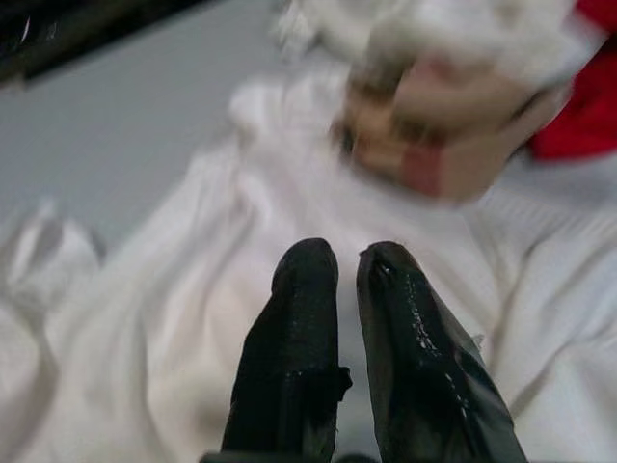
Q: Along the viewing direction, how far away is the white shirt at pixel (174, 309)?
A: 18.7 cm.
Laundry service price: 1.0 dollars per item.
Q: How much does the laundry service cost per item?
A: It costs 1.0 dollars per item.
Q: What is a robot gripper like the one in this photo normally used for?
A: It is used to grasp and move objects.
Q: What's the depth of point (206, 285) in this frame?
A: 19.2 cm.
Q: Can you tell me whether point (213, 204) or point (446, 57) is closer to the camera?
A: Point (446, 57).
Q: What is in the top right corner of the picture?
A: There is something bright red there, probably a piece of cloth.
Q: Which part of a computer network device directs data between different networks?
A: A router
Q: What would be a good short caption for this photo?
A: Gripper above rumpled white fabric
